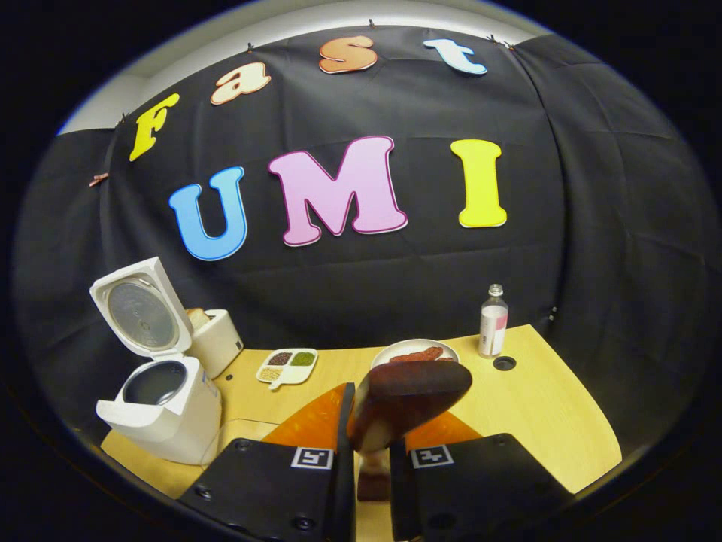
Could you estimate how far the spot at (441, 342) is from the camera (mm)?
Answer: 544mm
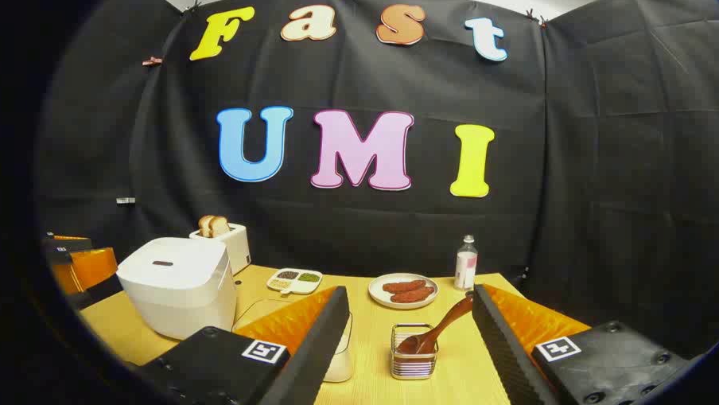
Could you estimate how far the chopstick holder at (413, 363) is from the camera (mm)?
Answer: 328mm
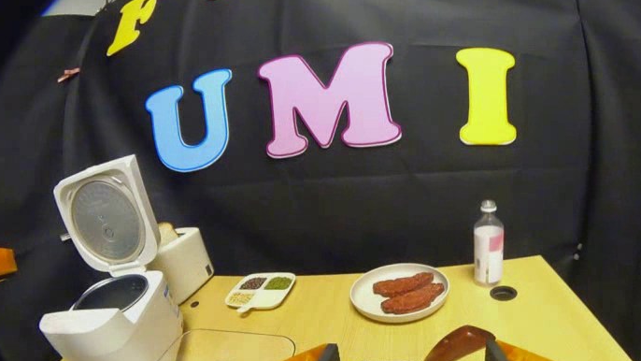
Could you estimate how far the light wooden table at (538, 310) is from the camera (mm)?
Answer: 363mm
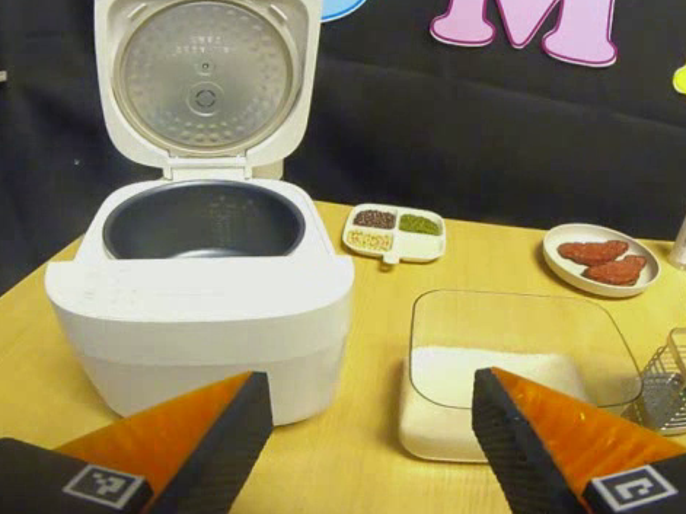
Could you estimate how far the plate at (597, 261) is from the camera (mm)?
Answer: 657mm
